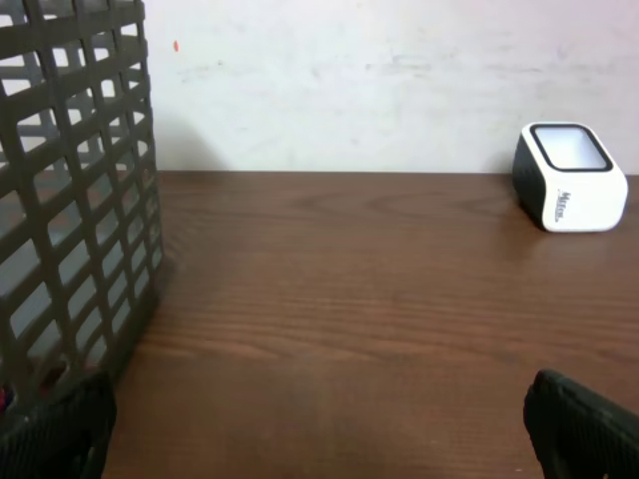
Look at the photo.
pixel (373, 378) camera distance: 304 mm
front-most of pixel (297, 282), pixel (286, 40): pixel (297, 282)
pixel (286, 40) distance from pixel (486, 92): 260 mm
pixel (144, 357) depth (from camera): 318 mm
sensor-to-pixel (486, 92) distance: 550 mm
